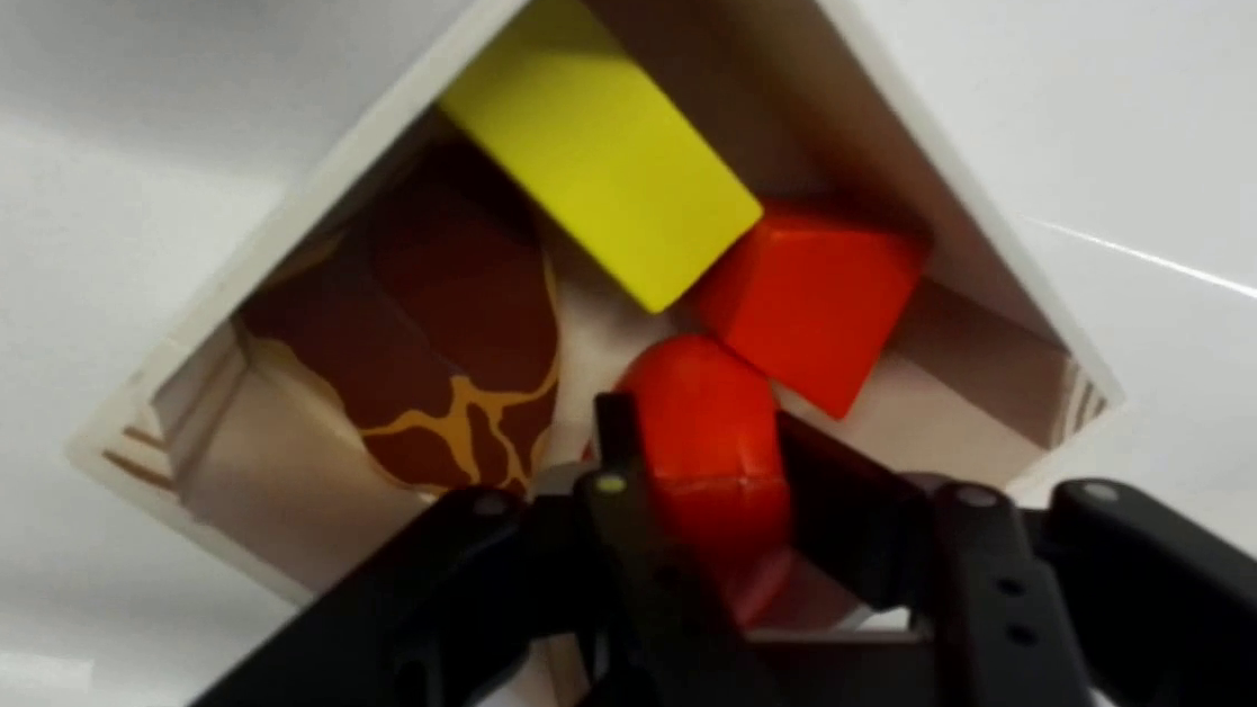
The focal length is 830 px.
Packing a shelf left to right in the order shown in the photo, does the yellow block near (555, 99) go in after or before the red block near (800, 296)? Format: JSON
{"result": "before"}

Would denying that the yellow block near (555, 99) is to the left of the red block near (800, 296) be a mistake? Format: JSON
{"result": "yes"}

